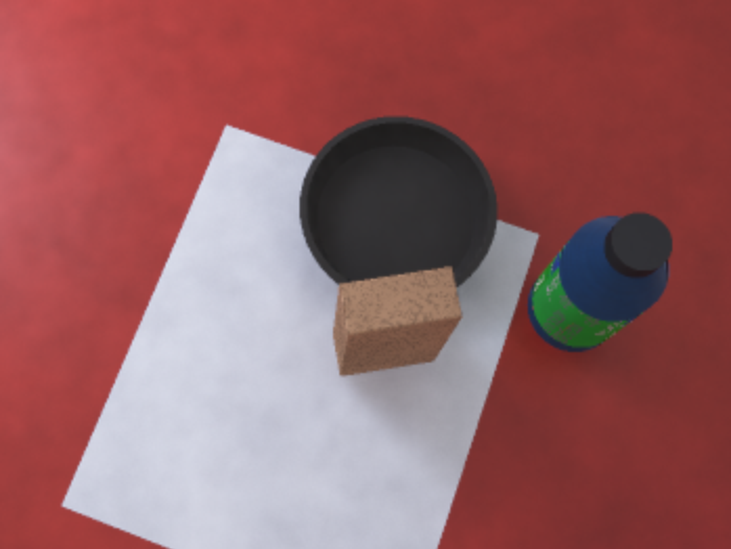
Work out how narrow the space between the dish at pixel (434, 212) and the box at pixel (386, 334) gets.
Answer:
Roughly 6 mm.
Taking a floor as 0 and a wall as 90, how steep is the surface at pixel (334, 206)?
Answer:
Roughly 0 degrees.
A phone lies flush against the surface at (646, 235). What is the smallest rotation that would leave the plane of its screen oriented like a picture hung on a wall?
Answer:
Roughly 90 degrees.
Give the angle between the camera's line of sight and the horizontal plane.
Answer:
Roughly 74 degrees.
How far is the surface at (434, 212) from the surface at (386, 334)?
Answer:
Roughly 146 mm.
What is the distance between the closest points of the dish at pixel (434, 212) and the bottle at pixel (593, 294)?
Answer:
Roughly 34 mm.
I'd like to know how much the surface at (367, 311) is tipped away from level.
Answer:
Roughly 0 degrees.
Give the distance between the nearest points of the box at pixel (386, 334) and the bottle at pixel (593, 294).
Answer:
Roughly 63 mm.
